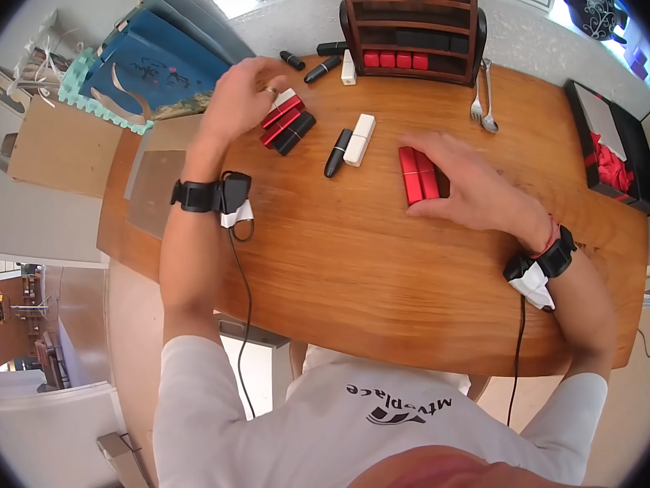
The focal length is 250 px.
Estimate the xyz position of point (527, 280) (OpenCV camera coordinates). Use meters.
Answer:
(0.225, 0.040, 0.207)

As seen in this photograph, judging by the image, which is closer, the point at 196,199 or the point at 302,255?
the point at 196,199

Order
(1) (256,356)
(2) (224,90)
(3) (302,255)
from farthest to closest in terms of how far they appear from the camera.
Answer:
(1) (256,356), (3) (302,255), (2) (224,90)

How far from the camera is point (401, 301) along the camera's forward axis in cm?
29.6

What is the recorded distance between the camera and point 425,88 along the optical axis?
1.016 feet

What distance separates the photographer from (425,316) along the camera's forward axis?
284mm

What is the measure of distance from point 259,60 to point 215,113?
0.098 metres

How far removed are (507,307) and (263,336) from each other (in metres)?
0.593

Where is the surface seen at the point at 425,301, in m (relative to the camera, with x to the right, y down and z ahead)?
(0.125, 0.071, 0.287)

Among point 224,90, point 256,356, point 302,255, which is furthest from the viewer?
point 256,356

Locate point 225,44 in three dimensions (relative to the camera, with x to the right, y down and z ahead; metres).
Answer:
(-0.180, -0.363, 0.317)

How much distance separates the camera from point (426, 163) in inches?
11.19

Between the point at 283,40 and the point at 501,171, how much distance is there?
43.5 cm

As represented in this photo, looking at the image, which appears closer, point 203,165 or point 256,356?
point 203,165

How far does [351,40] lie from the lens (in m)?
0.253

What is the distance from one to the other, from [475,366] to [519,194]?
221 millimetres

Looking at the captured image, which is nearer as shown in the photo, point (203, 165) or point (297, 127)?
point (203, 165)

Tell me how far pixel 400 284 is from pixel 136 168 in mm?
625

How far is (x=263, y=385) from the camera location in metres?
0.557

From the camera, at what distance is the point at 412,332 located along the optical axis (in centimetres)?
28.6

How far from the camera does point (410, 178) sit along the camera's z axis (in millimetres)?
289

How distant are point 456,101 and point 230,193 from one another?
0.346m

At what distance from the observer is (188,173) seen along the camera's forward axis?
0.246 m
